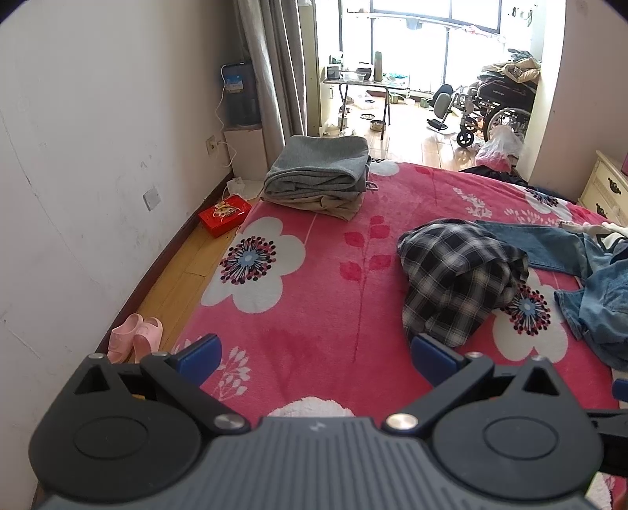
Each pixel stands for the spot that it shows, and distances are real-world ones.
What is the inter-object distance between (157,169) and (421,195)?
1.11 meters

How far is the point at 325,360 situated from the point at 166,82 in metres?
1.34

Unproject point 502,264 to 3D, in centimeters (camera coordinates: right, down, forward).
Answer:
(33.8, -0.6, 45.3)

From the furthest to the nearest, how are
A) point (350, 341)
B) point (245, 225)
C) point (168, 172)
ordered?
point (168, 172) > point (245, 225) > point (350, 341)

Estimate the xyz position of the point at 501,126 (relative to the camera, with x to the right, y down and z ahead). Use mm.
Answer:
(1310, -998, 1582)

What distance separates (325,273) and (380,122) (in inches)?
90.12

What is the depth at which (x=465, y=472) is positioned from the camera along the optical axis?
0.133 ft

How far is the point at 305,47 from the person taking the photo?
1.67 meters

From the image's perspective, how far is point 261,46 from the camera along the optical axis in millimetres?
1249

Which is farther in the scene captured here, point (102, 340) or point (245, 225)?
point (102, 340)

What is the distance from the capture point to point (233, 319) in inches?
19.70

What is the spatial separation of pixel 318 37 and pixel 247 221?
1924mm

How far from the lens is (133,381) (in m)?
0.08

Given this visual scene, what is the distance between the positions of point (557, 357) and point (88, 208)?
1393 mm

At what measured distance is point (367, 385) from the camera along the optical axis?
0.41 m

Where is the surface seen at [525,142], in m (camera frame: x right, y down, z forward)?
(1.362, -0.813, 1.407)

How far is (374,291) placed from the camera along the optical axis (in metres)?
0.53

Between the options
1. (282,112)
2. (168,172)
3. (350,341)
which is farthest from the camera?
(282,112)

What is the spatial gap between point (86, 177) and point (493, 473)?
3.847 ft

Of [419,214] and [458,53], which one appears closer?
[419,214]

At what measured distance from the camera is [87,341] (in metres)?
0.85

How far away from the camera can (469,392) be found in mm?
71

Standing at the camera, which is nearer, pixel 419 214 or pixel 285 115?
pixel 419 214
